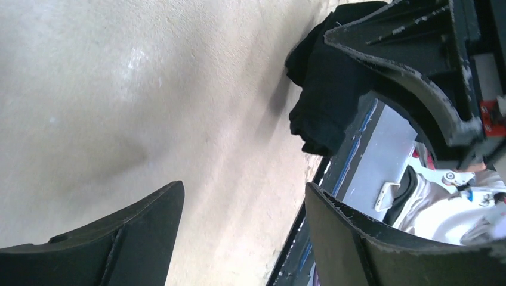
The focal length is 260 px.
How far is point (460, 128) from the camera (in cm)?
12.5
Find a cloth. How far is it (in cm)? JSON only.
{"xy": [334, 80], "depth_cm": 17.9}
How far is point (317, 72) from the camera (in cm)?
18.7
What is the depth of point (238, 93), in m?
0.199
